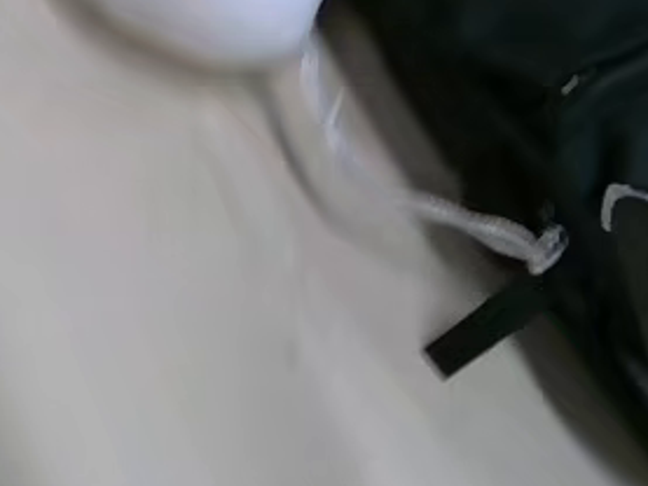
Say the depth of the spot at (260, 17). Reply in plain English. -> In camera coordinates, the spot at (260, 17) has a depth of 19.2cm.
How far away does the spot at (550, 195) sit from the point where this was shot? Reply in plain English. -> The camera's distance to the spot at (550, 195) comes out to 17.7cm.
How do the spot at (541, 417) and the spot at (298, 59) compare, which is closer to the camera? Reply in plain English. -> Of the spot at (541, 417) and the spot at (298, 59), nearest the camera position is the spot at (541, 417).
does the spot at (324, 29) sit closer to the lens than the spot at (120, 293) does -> No.
